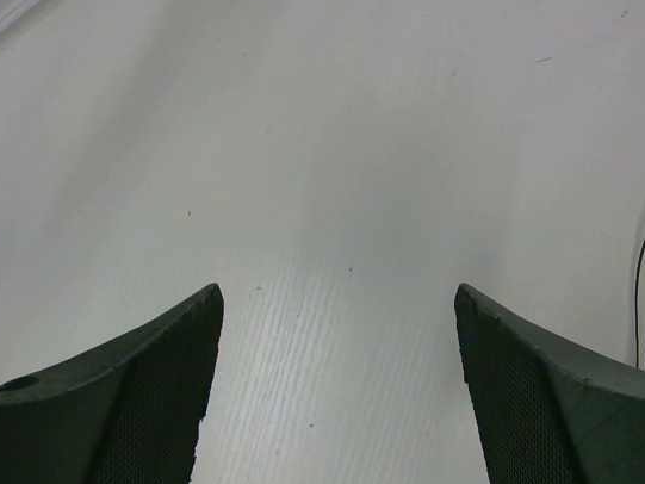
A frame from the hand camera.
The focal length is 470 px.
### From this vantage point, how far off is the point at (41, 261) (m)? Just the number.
0.386

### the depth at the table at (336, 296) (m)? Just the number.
0.319

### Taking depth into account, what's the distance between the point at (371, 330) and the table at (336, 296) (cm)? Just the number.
3.3

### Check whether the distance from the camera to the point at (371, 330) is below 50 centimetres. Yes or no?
Yes

